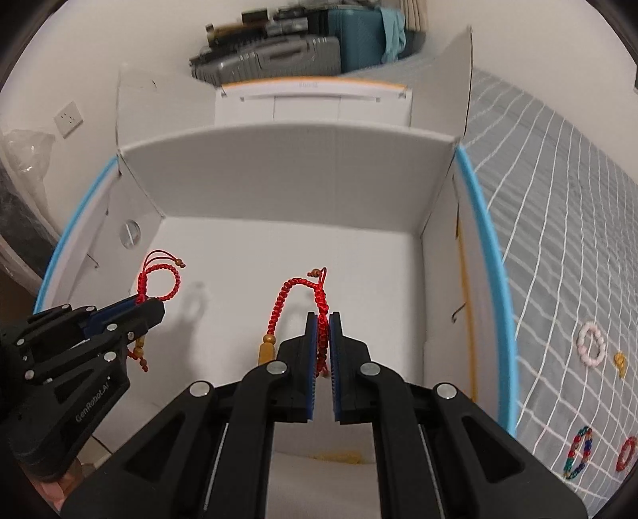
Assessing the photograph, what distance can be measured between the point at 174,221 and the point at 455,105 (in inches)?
13.37

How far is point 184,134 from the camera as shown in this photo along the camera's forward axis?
17.2 cm

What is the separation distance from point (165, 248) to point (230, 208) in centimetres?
10.1

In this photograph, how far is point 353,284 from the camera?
0.739ft

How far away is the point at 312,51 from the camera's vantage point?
55.2cm

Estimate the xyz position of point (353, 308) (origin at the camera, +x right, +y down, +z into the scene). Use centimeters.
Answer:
(2.4, 4.3, 21.4)

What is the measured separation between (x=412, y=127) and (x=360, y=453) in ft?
1.366

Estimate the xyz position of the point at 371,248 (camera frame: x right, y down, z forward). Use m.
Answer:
(0.046, -0.012, 0.245)

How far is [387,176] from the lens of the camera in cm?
19.2

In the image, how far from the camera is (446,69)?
0.168m

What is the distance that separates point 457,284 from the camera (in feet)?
0.474

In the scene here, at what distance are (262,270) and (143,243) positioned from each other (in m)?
0.171

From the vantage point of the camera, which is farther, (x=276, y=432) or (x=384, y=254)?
(x=384, y=254)

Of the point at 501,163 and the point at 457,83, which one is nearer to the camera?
the point at 457,83

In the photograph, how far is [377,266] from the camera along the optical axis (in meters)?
0.234

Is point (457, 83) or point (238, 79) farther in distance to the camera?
point (238, 79)

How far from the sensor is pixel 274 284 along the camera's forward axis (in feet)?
0.749
